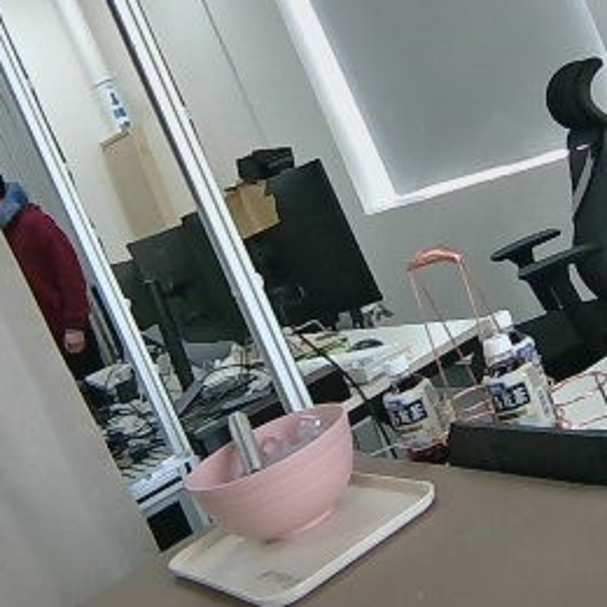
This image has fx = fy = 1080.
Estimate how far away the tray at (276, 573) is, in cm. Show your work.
Actual size: about 26.1 cm
Opposite edges: (203, 585), (433, 494)
Apparent size = sqrt((433 - 203)^2 + (585 - 494)^2) = 247 px
Distance = focal length * actual size / apparent size = 1080 * 26.1 / 247 = 114.1 cm
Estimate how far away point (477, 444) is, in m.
1.169
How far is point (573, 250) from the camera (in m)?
2.994
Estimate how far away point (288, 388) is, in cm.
143.1
